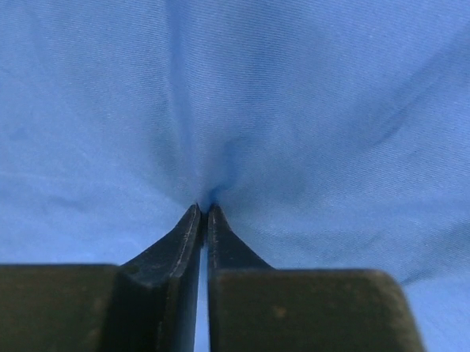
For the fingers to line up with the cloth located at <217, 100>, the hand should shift 6 millimeters right.
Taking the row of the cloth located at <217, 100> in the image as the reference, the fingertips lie below it.
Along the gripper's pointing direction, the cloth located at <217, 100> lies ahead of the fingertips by 26 millimeters.
